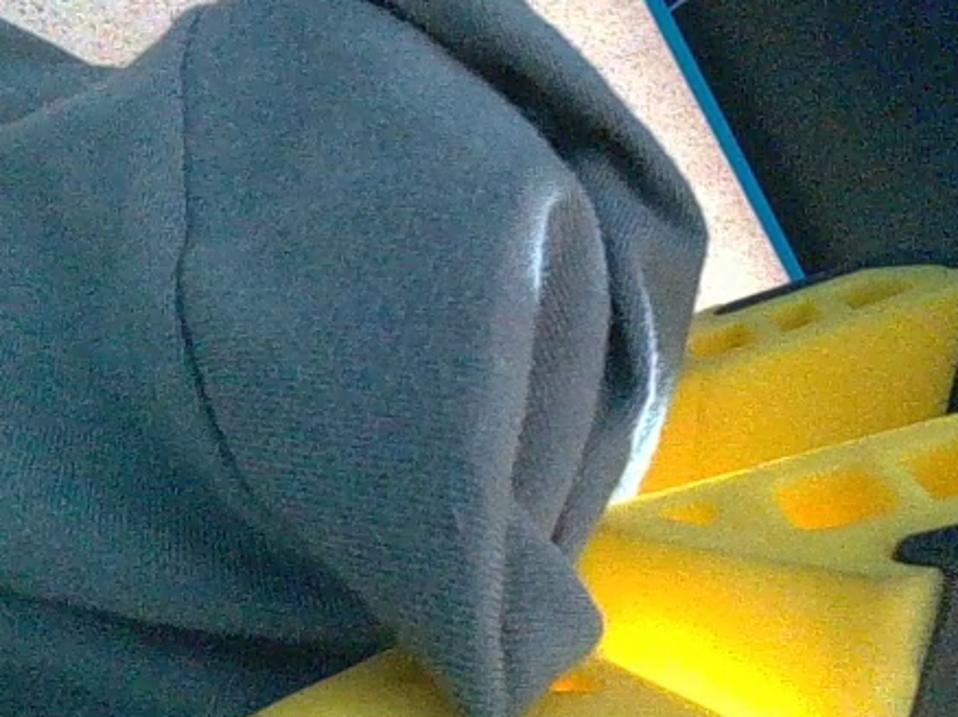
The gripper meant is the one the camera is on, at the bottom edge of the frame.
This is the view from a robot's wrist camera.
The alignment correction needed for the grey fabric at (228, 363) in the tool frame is 2.3 cm to the left and 4.0 cm up.
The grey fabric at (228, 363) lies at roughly 7.3 cm from the camera.
